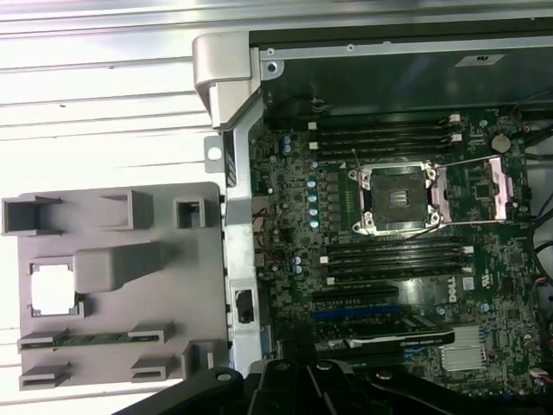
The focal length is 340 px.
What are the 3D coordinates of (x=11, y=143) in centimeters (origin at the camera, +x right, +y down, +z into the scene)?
(-29.2, -7.6, 37.3)

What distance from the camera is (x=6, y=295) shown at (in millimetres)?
366

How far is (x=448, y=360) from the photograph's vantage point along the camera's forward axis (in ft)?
1.153

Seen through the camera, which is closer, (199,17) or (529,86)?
(529,86)

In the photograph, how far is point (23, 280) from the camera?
36.0 cm

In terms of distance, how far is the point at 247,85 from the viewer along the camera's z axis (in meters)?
0.212

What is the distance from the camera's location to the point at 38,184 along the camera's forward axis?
37.1 cm

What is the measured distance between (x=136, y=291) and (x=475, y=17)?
1.620ft

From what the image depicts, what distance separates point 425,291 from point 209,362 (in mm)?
232

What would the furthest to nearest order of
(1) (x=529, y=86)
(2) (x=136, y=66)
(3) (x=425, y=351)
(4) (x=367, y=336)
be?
(2) (x=136, y=66) > (3) (x=425, y=351) > (1) (x=529, y=86) > (4) (x=367, y=336)

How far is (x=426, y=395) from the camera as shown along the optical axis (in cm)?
9.8

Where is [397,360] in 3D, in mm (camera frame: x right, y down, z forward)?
(125, 154, 352)

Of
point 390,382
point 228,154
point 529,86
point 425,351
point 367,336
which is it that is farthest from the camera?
point 425,351

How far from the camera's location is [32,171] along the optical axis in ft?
1.219

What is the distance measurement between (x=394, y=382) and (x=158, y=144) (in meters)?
0.342

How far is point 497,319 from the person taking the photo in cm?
35.9

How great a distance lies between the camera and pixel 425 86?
30.2 centimetres

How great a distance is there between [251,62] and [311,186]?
0.164m

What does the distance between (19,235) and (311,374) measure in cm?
34.0

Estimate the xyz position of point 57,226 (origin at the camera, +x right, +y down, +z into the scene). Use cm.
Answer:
(-23.5, 1.6, 36.4)

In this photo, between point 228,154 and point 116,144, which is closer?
point 228,154

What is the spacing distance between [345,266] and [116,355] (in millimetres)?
260

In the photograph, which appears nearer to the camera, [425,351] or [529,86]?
[529,86]
